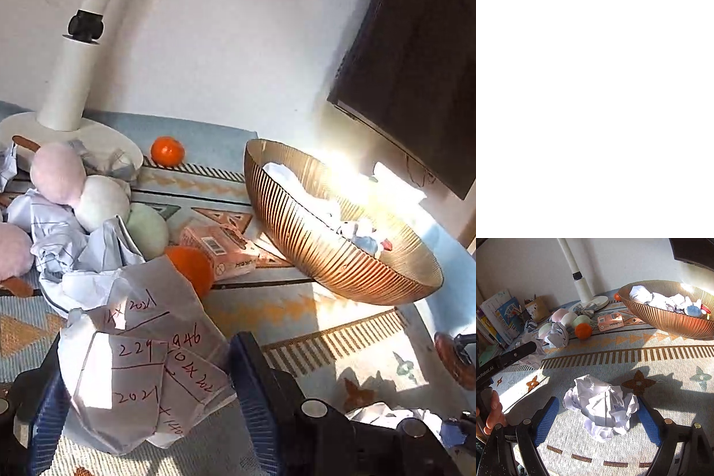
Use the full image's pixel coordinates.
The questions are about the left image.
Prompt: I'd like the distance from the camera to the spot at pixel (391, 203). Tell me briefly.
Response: In this image, the depth of the spot at pixel (391, 203) is roughly 66 centimetres.

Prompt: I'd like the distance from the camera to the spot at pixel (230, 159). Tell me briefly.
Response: In this image, the depth of the spot at pixel (230, 159) is roughly 53 centimetres.

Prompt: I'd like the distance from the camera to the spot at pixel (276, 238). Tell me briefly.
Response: In this image, the depth of the spot at pixel (276, 238) is roughly 33 centimetres.

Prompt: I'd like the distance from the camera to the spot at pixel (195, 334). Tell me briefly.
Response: In this image, the depth of the spot at pixel (195, 334) is roughly 11 centimetres.

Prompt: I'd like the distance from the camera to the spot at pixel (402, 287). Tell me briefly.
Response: In this image, the depth of the spot at pixel (402, 287) is roughly 28 centimetres.

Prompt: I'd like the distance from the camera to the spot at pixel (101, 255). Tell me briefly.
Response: In this image, the depth of the spot at pixel (101, 255) is roughly 17 centimetres.

